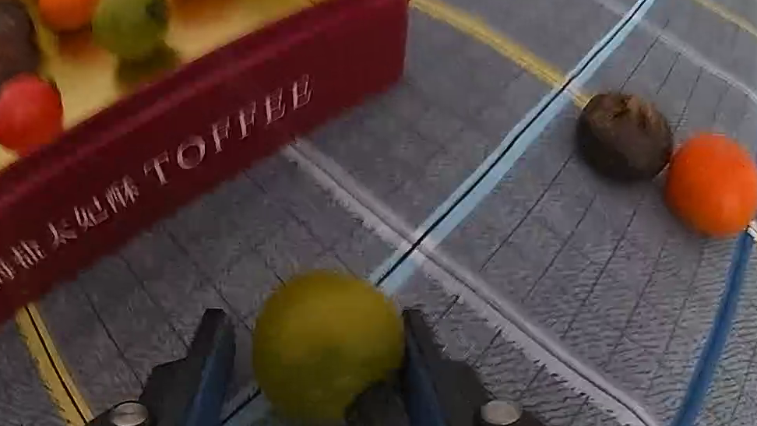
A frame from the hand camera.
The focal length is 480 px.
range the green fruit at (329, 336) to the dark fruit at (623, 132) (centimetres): 12.7
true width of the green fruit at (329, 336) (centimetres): 3.5
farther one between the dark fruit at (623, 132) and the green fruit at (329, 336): dark fruit
